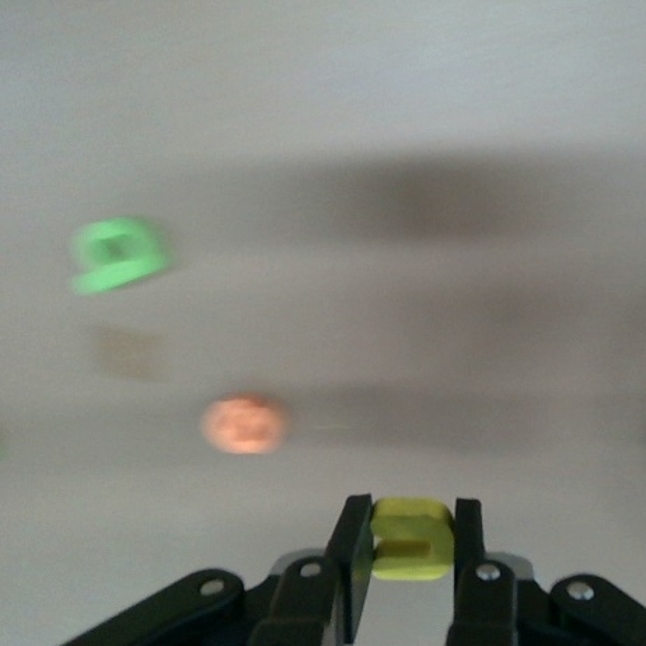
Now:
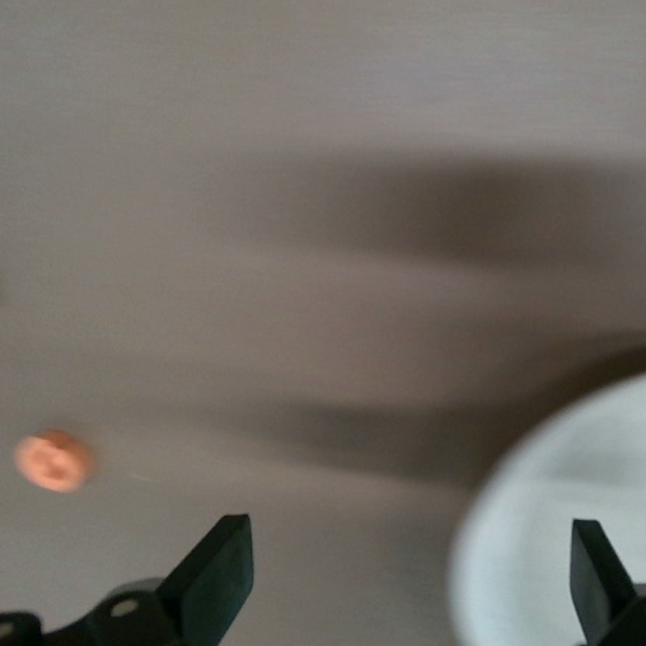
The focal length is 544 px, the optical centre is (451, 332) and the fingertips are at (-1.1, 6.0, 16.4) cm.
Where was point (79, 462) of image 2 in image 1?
[279, 419]
